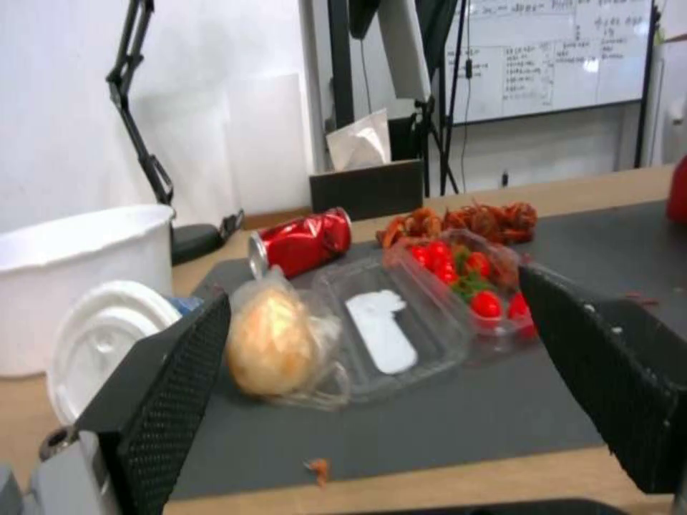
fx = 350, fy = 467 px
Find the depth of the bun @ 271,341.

roughly 26.1cm

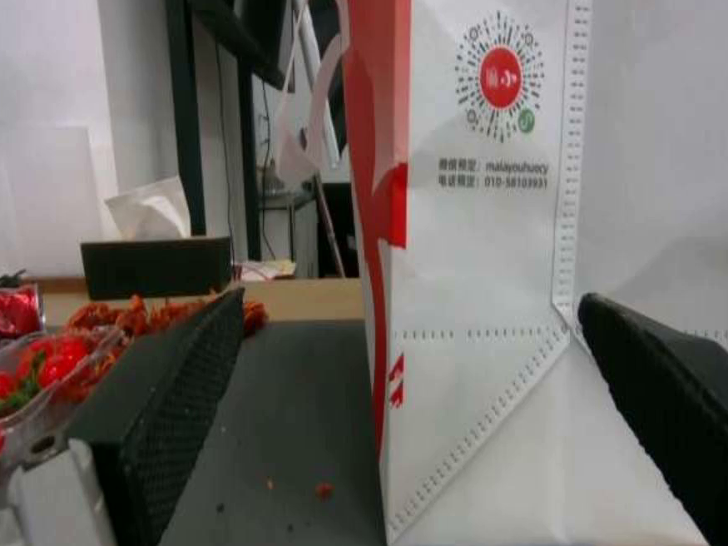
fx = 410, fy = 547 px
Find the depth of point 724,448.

roughly 7.0cm

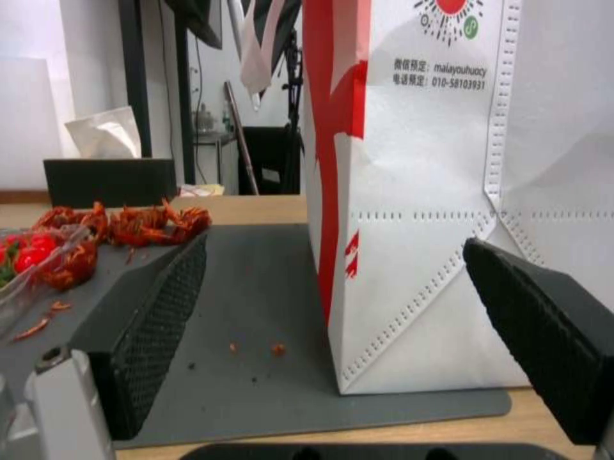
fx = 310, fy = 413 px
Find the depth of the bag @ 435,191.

roughly 17.3cm

